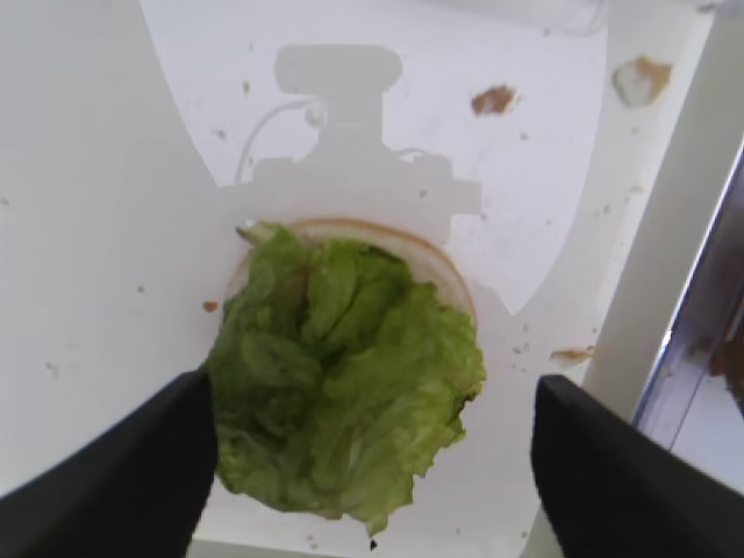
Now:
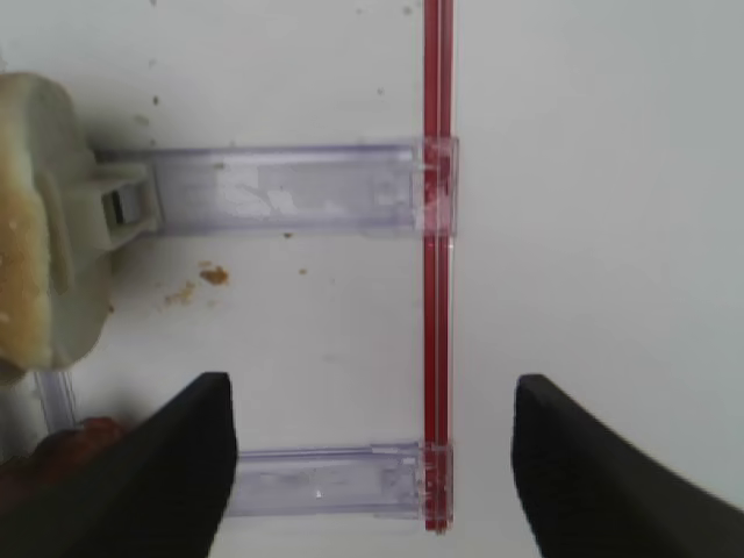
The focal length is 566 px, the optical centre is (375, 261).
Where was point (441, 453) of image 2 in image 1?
out of view
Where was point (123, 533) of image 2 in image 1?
on the gripper
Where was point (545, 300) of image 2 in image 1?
out of view
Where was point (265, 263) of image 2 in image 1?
out of view
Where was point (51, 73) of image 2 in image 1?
out of view
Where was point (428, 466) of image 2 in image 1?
out of view
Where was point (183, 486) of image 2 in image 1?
on the gripper
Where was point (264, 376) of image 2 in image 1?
out of view
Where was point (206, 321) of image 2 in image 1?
out of view
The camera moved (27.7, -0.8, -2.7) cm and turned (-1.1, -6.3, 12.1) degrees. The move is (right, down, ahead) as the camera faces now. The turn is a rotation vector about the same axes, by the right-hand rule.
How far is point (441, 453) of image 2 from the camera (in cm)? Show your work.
Same point in image 1: out of view, so can't triangulate
Estimated depth ≈ 25.7 cm
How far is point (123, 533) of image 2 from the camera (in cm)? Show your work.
Same point in image 1: it moves with the camera, so can't triangulate
Estimated depth ≈ 7.1 cm
